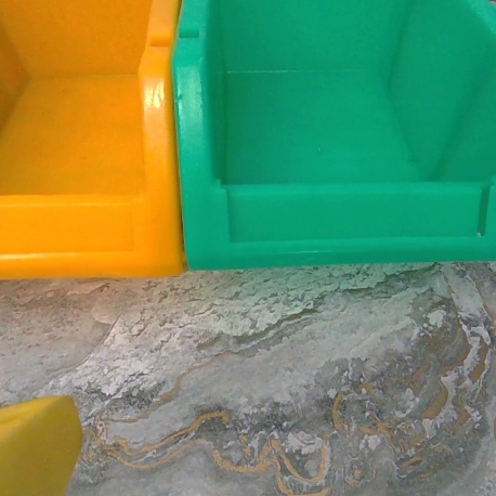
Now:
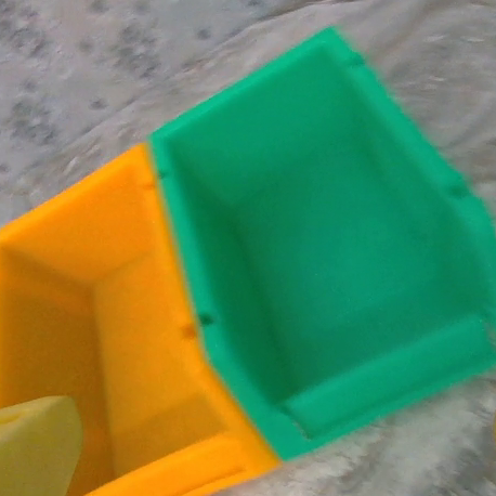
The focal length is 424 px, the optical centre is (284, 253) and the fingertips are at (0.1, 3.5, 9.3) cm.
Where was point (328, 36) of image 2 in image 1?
out of view
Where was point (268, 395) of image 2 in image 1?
[213, 166]
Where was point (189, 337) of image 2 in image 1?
[162, 45]
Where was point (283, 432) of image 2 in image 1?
[208, 213]
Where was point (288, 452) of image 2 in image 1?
[200, 244]
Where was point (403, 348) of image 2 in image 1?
[386, 183]
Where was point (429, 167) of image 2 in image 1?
[490, 21]
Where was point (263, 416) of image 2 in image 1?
[200, 182]
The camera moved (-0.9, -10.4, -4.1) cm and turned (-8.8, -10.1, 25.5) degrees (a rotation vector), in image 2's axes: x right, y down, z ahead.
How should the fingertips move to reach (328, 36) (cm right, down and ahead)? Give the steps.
In image 1: out of view, so can't triangulate
Estimated depth ≈ 21.9 cm
Right of the camera = (x - centre x) × depth / focal length = (328 - 284) × 21.9 / 424 = 2.3 cm
Down from the camera = (y - centre y) × depth / focal length = (36 - 253) × 21.9 / 424 = -11.2 cm
From the fingertips = (right, down, depth) - fingertips = (2.3, -11.2, 21.9) - (0.1, 3.5, 9.3) = (2.2, -14.7, 12.6) cm
Between the fingers? no
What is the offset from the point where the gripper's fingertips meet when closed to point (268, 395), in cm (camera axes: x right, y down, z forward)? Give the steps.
In image 1: (213, 166)
Lens distortion: small
Without the rotation = (213, 166) rotated by (8.8, 10.1, -25.5) degrees = (239, 124)
Shift in y = 124 - 395 = -271 px
Pixels from centre = 124 - 253 = -129 px
Depth = (focal length × move down - pixels from centre × move ahead) / shift = (424 × (-10.4) - (-129) × (-4.1)) / (-271) = (-4409.6 - 528.9) / (-271) = -4938.5 / (-271) = 18.2 cm
Right of the camera = (x - centre x) × depth / focal length = (268 - 284) × 18.2 / 424 = -0.7 cm
Down from the camera = (y - centre y) × depth / focal length = (395 - 253) × 18.2 / 424 = 6.1 cm
From the fingertips = (right, down, depth) - fingertips = (-0.7, 6.1, 18.2) - (0.1, 3.5, 9.3) = (-0.8, 2.6, 8.9) cm
Between the fingers? no
